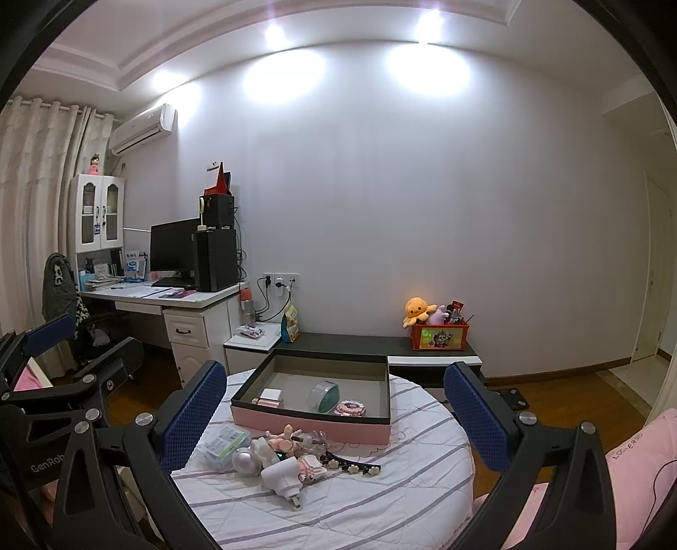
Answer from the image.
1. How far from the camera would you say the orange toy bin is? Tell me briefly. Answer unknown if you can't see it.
Looks like 1.37 meters.
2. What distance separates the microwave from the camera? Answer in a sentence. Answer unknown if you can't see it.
unknown
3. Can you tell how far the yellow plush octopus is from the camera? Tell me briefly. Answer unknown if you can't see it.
1.41 meters or so.
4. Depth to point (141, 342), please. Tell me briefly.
Looks like 2.08 meters.
